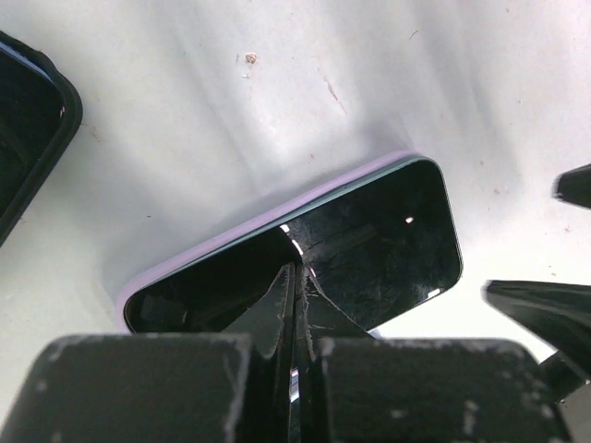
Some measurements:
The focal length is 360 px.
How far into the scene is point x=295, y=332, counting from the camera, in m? 0.08 meters or so.
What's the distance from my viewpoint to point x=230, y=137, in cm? 14 centimeters, roughly.
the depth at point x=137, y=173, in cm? 14 centimeters or so.
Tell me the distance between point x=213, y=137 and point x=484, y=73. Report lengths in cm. 13 centimeters
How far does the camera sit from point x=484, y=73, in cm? Point x=484, y=73 sits about 17 centimeters away.
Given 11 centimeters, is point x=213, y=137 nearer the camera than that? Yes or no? No.
